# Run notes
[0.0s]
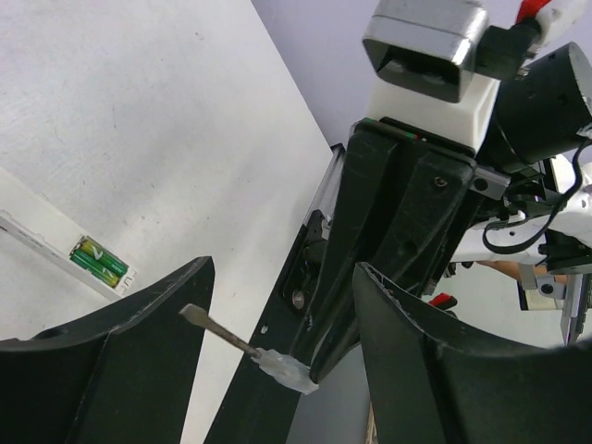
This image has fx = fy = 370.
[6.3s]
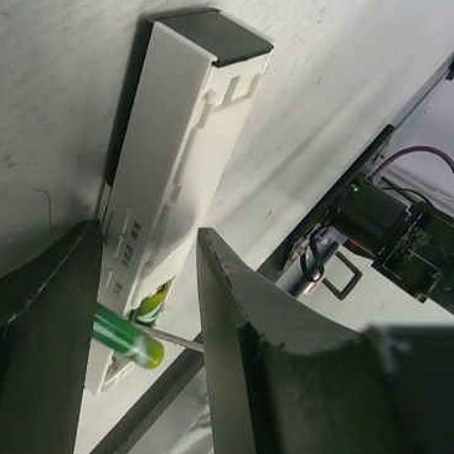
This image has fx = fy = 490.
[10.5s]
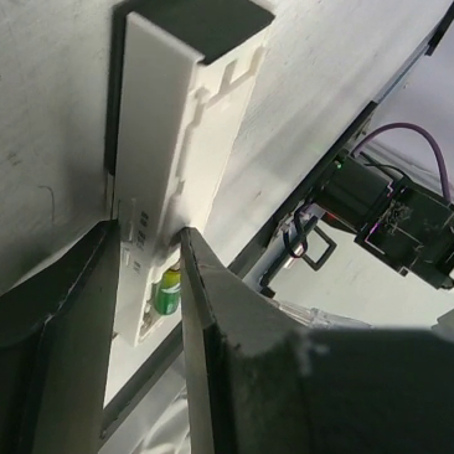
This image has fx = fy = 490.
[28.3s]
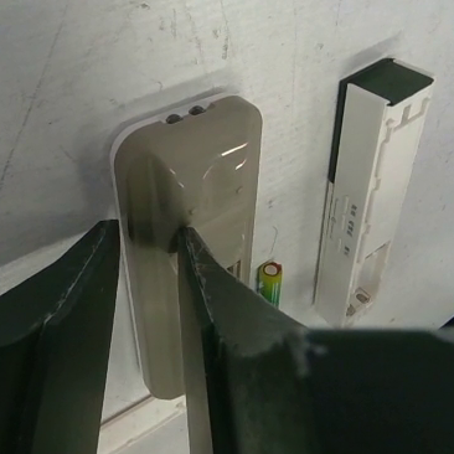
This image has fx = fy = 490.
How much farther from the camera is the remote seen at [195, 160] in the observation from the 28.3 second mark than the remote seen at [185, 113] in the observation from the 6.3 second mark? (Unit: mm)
24

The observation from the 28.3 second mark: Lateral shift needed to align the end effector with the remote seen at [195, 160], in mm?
14 to the right

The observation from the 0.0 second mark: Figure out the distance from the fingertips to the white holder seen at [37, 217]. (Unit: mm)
224

